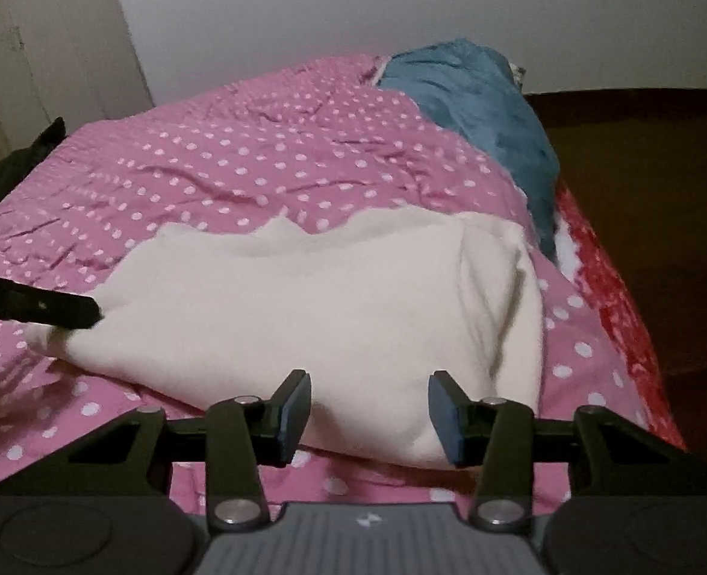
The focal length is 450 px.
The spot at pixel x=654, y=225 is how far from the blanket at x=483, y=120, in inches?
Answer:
~39.3 in
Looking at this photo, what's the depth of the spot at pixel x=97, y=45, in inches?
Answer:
~65.4 in
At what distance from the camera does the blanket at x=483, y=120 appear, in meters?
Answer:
~0.606 m
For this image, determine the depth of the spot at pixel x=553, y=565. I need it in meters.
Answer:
~0.043 m
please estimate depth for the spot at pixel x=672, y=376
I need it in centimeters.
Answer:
~80.7 cm
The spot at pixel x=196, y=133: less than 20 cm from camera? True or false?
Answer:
False
